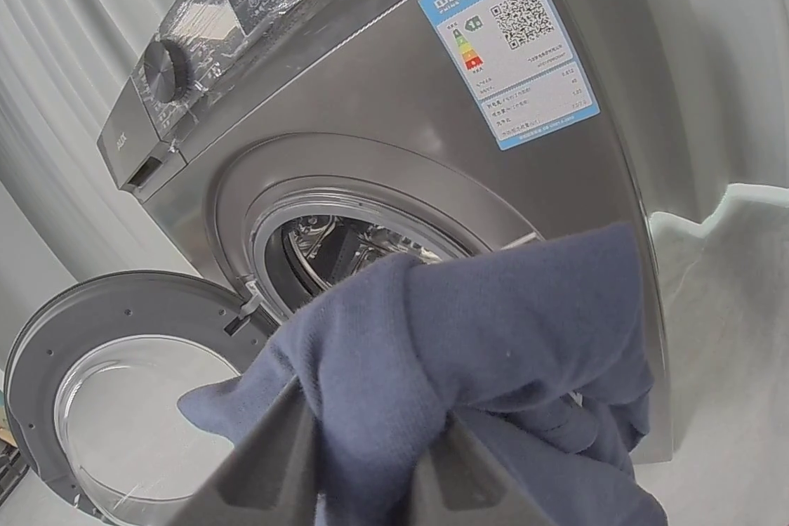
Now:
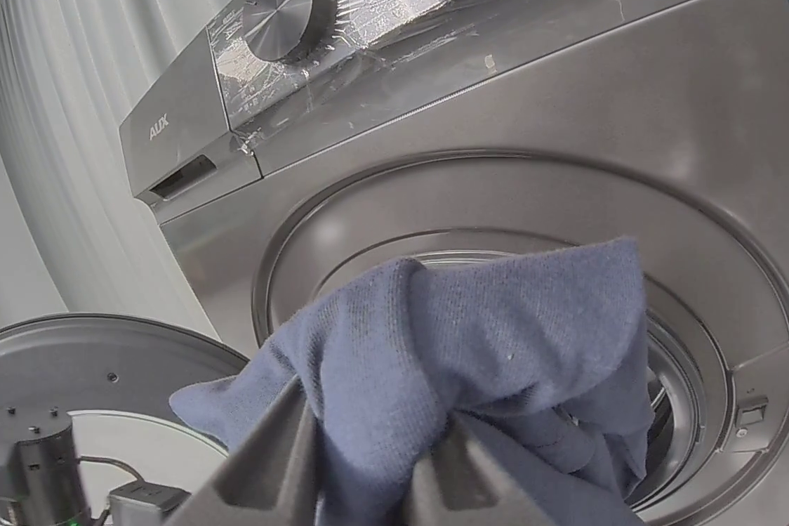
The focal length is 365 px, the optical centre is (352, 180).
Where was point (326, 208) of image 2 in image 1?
[227, 176]
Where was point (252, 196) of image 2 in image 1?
[186, 177]
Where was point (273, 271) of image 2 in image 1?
[215, 220]
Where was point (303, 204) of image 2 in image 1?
[215, 173]
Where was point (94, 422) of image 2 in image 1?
[123, 346]
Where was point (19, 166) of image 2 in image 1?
[15, 177]
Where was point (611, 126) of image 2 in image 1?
[336, 112]
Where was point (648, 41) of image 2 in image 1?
[339, 63]
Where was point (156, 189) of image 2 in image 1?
[131, 182]
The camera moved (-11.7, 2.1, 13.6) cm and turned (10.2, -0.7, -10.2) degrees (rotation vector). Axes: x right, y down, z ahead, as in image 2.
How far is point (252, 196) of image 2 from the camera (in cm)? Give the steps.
In image 1: (186, 177)
Lens distortion: too large to triangulate
Depth ≈ 27.4 cm
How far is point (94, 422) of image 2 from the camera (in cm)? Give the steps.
In image 1: (123, 346)
Lens distortion: too large to triangulate
Depth ≈ 24.6 cm
